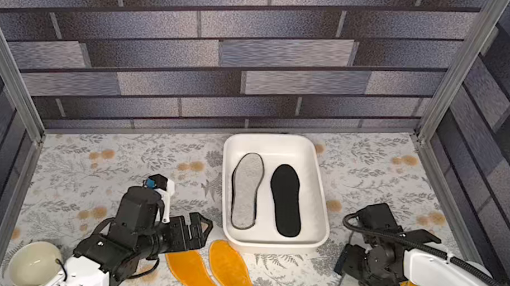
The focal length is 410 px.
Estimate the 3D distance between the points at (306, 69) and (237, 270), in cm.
57.4
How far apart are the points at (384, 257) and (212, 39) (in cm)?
67.6
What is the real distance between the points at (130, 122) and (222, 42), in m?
0.389
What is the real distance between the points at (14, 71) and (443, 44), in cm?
112.8
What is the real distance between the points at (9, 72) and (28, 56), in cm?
6.7
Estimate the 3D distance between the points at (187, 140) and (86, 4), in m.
0.459
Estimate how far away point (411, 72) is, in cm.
112.8
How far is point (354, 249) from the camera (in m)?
0.829
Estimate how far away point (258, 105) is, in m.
1.208
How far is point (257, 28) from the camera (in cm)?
102.6
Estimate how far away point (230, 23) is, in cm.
100.9
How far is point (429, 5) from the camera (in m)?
0.973
